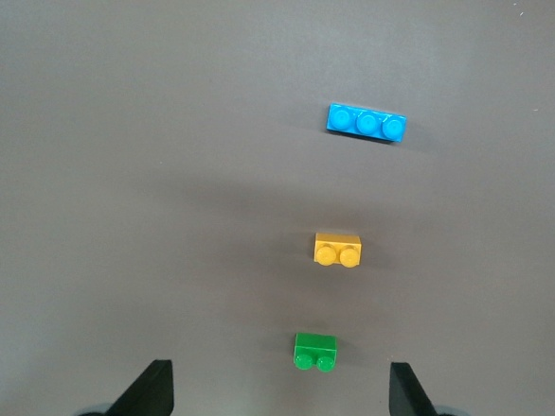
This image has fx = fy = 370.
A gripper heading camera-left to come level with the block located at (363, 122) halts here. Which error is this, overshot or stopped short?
overshot
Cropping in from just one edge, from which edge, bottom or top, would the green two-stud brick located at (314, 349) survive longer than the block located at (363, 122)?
top
